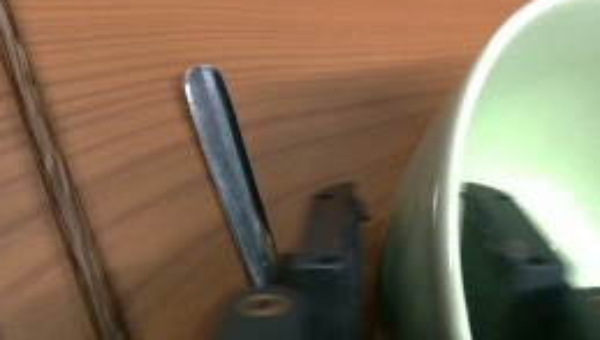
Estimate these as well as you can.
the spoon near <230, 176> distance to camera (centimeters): 12
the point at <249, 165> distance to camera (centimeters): 13
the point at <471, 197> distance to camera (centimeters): 9
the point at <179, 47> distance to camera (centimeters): 13
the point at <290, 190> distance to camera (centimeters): 13
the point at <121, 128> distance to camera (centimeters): 12
